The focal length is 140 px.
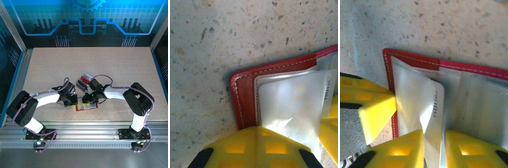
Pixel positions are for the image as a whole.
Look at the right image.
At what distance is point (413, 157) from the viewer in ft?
0.192

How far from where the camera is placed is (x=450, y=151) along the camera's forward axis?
6.5 centimetres

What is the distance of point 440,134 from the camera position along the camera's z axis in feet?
0.287

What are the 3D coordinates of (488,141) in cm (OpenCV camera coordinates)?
(3.6, 3.2, 7.4)

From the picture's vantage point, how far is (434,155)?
9.8 cm

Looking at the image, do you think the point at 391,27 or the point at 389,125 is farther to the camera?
the point at 389,125

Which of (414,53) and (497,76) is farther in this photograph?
(414,53)

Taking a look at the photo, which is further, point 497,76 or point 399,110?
point 399,110

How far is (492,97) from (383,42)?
0.097 m

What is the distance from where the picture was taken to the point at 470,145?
0.069 metres

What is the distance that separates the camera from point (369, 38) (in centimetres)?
13.3

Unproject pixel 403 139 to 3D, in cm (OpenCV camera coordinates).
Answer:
(-1.1, 3.0, 7.6)

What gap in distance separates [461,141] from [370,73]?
12.0 centimetres

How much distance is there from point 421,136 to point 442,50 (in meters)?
0.053

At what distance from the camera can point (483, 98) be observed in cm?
7.1

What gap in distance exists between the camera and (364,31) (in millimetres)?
136

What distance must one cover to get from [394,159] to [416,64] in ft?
0.198
